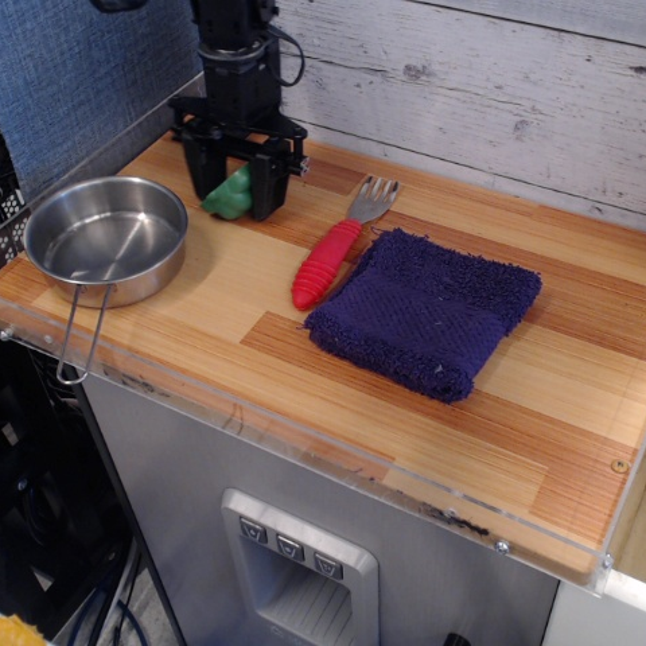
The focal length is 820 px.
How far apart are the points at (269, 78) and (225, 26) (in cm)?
5.2
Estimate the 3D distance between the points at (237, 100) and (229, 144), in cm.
3.9
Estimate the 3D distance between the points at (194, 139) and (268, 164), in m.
0.057
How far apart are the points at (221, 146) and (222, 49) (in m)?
0.070
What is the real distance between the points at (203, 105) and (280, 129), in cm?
6.2
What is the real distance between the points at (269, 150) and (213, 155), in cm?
6.1
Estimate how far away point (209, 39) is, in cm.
48.7
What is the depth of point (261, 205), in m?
0.542
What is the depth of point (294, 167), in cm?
52.2
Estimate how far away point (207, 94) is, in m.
0.514
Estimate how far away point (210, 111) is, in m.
0.520
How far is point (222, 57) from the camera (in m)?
0.484
